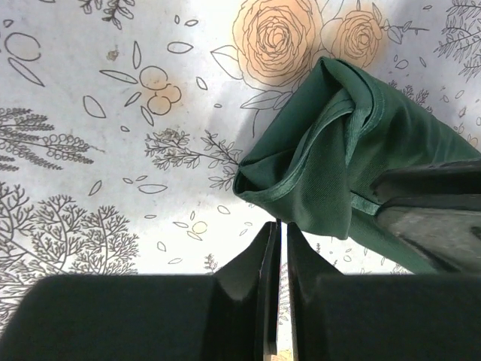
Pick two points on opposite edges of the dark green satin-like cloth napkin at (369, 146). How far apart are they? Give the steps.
Actual size ~ 7.9 cm
Edges: (327, 234), (397, 91)
Apparent size = sqrt((397 - 327)**2 + (234 - 91)**2) = 159 px
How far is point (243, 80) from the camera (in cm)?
13.2
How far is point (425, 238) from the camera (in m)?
0.123
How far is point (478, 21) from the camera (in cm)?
17.9
